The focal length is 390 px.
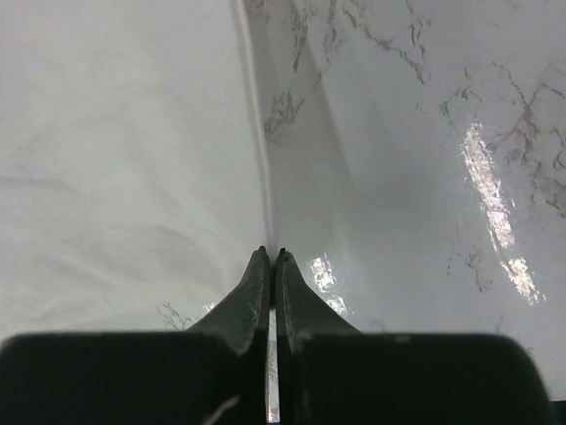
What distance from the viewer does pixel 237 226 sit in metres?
0.197

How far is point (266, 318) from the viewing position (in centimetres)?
8.7

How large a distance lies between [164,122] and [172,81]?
0.021m

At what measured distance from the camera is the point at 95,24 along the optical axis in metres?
0.191

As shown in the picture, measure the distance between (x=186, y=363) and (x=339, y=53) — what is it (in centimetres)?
15.1

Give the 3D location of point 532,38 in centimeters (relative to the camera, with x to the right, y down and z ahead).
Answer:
(8.9, -6.2, 13.5)

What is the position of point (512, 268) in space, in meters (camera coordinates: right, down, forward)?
(0.095, 0.023, 0.159)

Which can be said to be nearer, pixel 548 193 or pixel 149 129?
pixel 548 193

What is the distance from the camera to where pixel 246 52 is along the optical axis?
170 millimetres

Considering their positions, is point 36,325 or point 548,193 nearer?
point 548,193

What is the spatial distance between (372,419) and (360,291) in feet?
0.522

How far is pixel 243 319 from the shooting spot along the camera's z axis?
0.272 feet

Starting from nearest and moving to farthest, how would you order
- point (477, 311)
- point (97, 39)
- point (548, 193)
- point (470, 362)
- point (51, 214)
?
point (470, 362)
point (548, 193)
point (477, 311)
point (97, 39)
point (51, 214)

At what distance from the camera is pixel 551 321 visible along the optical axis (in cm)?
16.0

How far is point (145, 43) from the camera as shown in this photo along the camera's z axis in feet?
0.608

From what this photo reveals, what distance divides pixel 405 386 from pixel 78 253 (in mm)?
253

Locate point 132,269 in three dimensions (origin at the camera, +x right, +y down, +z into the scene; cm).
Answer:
(-9.0, 3.4, 23.0)

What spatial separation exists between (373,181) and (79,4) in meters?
0.172

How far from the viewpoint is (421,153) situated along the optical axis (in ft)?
0.519

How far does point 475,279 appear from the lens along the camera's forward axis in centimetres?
16.5

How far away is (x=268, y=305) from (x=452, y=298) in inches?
4.30

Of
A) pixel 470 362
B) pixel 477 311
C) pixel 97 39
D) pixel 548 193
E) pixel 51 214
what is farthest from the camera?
pixel 51 214

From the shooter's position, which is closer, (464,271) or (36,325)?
(464,271)
